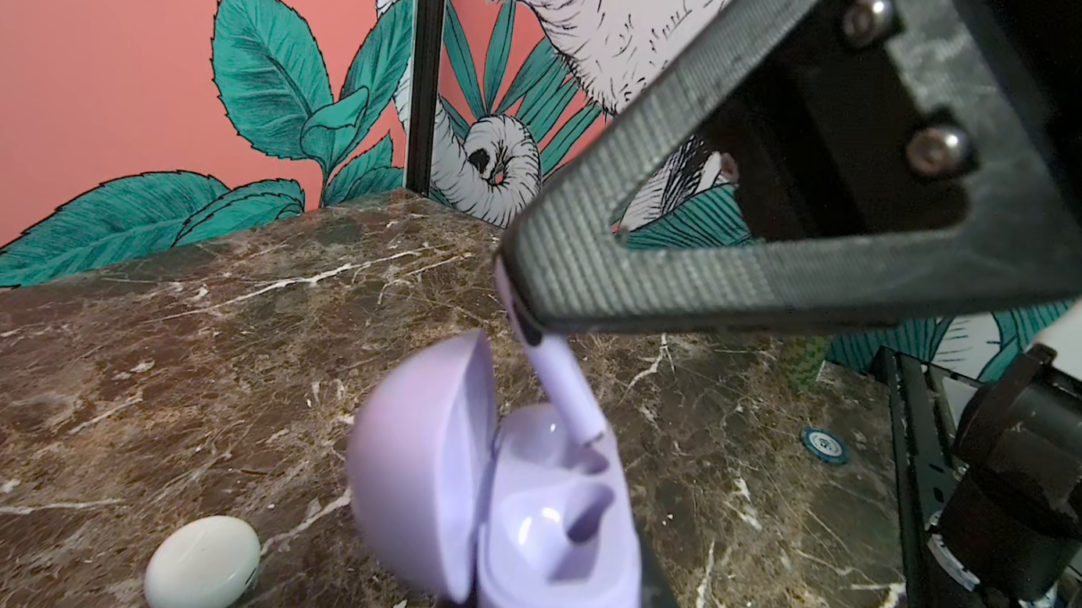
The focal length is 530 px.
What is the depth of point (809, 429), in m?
0.47
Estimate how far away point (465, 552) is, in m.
0.07
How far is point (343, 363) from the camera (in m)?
0.45
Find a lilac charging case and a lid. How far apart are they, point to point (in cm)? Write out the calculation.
Lilac charging case: pixel (502, 506), depth ≈ 7.0 cm
Lid: pixel (424, 421), depth ≈ 6.9 cm
Difference across the image ≈ 1.5 cm
Depth difference = 7.0 − 6.9 = 0.1 cm
Straight-line distance = √(difference across the image² + depth difference²) = √(1.5² + 0.1²) = 1.5 cm
